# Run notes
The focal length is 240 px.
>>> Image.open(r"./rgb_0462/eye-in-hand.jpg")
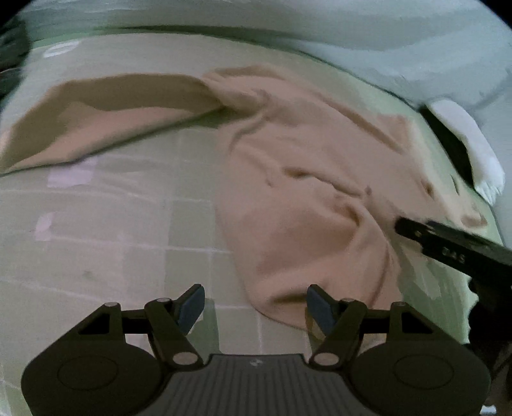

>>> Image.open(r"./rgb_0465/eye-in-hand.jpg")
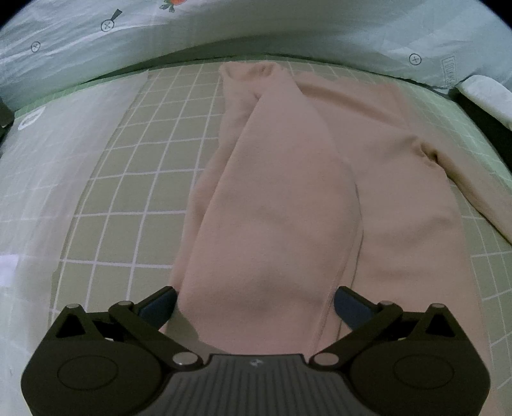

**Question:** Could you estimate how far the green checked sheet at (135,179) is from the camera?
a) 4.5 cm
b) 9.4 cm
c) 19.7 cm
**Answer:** c

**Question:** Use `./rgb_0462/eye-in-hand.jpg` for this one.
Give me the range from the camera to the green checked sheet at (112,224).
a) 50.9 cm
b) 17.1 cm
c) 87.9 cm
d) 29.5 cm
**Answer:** b

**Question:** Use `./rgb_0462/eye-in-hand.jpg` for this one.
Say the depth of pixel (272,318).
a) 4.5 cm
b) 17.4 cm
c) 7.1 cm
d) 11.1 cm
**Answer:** b

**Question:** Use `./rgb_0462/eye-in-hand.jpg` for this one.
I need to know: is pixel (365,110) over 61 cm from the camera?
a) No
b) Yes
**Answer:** a

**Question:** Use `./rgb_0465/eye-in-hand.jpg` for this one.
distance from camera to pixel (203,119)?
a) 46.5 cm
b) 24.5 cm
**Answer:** b

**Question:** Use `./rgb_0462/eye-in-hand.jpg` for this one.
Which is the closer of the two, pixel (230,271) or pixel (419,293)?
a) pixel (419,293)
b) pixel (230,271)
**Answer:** b

